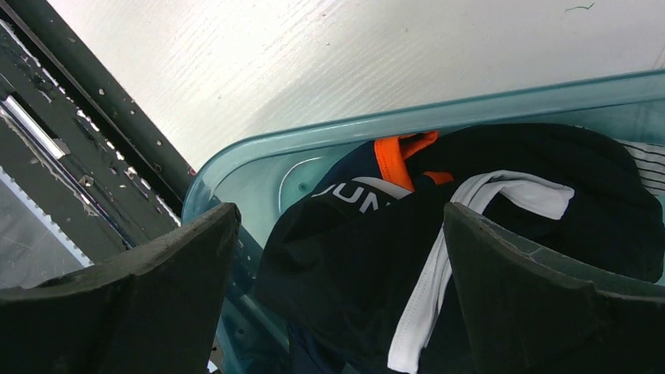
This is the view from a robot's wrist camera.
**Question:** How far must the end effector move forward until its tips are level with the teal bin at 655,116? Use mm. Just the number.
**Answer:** 101

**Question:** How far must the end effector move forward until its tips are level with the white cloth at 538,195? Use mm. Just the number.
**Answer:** 39

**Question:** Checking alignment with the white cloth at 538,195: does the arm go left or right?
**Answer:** right

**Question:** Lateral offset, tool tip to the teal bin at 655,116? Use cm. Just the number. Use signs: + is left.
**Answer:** -20.6

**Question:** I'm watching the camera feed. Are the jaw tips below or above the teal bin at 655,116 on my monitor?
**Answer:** below

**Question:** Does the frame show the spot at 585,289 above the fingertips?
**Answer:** no

